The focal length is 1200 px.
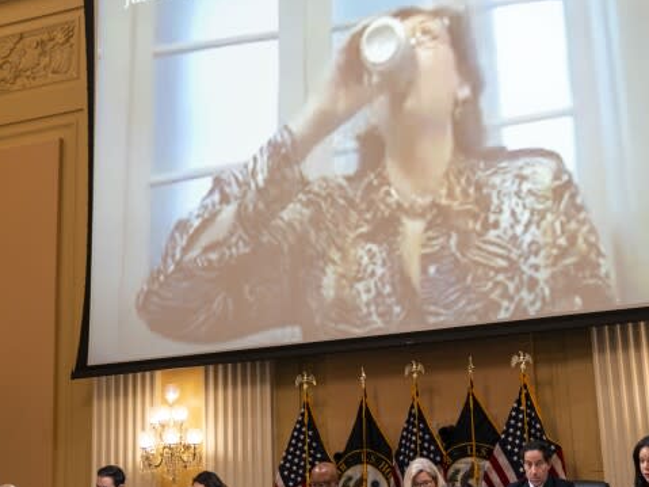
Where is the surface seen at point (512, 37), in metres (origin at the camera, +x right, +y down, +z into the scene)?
(1.38, -1.51, 8.84)

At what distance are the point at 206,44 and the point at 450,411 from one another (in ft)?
12.0

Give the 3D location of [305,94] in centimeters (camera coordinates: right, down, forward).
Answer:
(-15, -118, 950)

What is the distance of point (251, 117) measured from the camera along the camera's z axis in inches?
382

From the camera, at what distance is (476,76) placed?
8903 millimetres

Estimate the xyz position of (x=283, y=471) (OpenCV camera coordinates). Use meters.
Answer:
(-0.31, 1.74, 9.20)

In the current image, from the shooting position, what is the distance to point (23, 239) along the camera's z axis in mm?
10839

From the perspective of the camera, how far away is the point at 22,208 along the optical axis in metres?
10.9

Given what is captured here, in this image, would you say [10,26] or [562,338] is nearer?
[562,338]

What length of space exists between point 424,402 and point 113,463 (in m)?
2.75

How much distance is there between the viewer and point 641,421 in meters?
8.30

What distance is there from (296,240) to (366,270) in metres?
0.65

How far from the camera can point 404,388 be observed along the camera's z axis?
908 centimetres

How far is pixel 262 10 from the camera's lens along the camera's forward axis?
9.83m

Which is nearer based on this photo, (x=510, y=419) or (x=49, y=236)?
(x=510, y=419)

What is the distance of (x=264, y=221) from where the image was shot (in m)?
9.42

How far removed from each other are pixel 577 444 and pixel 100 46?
5185 millimetres

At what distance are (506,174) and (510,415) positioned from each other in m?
1.73

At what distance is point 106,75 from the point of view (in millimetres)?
10297

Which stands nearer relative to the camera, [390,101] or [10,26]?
[390,101]

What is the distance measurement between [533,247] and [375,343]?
1.34m
